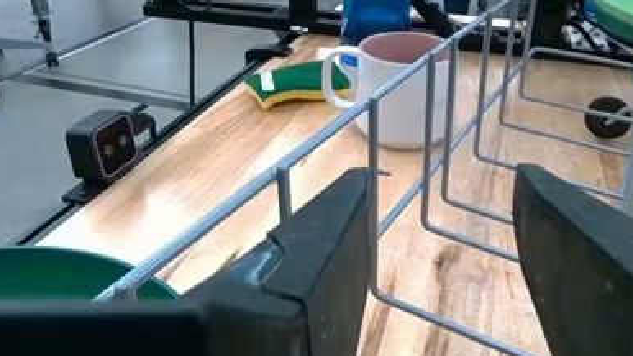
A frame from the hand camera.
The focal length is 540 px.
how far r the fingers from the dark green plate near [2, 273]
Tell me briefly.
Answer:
roughly 0.266 metres
